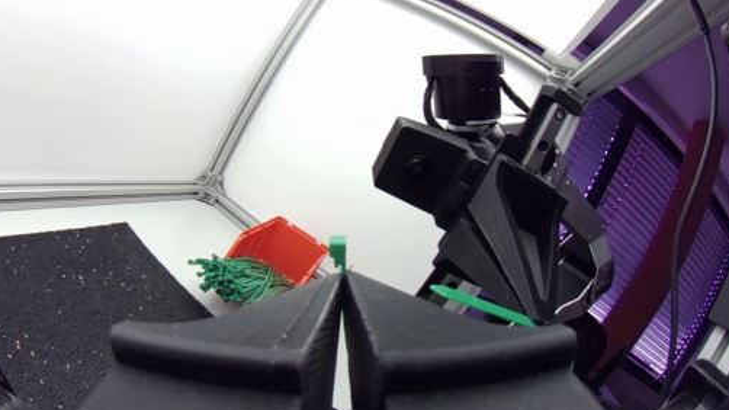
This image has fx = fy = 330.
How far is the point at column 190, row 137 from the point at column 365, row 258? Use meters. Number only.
0.548
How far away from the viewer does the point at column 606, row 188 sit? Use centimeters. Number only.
209.0
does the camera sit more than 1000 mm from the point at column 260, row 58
No.
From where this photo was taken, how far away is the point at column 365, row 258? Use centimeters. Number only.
83.3
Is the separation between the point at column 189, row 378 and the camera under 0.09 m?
Yes.
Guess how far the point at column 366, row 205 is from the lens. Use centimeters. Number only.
82.3
